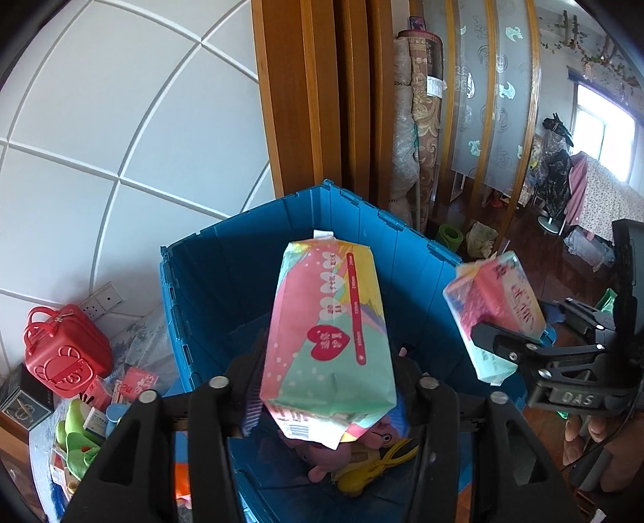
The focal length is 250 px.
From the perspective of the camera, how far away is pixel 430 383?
7.6 centimetres

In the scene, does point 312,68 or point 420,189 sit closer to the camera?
point 312,68

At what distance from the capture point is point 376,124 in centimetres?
74.5

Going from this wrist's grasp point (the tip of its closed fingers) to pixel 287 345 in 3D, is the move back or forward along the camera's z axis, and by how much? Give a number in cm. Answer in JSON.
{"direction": "back", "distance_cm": 4.7}

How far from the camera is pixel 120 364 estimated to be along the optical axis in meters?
0.526

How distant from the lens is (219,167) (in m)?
0.634

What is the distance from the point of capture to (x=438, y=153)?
1050 millimetres

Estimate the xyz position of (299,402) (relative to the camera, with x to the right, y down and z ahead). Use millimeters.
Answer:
(-7, 42, 71)

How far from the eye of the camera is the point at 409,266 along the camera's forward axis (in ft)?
1.380

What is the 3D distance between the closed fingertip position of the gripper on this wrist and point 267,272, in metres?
0.483

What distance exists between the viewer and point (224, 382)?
0.077m

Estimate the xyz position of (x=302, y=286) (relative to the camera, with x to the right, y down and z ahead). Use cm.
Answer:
(-0.8, 0.6, 10.1)

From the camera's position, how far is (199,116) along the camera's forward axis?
50.5 centimetres

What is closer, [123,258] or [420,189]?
[123,258]

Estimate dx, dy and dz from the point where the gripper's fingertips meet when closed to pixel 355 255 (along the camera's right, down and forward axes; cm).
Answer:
(1.6, -4.2, -1.8)

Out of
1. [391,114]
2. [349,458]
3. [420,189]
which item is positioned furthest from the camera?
[420,189]

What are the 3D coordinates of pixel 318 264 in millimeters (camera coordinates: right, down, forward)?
(-1, -3, 109)

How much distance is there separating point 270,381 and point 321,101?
704mm

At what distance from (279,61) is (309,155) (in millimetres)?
307

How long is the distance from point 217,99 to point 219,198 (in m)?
0.303

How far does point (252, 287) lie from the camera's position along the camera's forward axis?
58.8cm

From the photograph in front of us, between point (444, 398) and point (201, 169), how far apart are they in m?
0.734

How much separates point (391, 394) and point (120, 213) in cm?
73.0

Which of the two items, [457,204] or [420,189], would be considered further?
[457,204]

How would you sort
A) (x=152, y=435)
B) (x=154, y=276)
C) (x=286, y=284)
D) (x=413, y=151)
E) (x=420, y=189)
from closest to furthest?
(x=152, y=435)
(x=286, y=284)
(x=154, y=276)
(x=413, y=151)
(x=420, y=189)

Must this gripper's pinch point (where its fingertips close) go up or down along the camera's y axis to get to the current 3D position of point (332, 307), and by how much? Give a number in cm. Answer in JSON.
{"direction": "up", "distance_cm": 2.1}

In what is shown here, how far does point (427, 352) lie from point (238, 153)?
0.716m
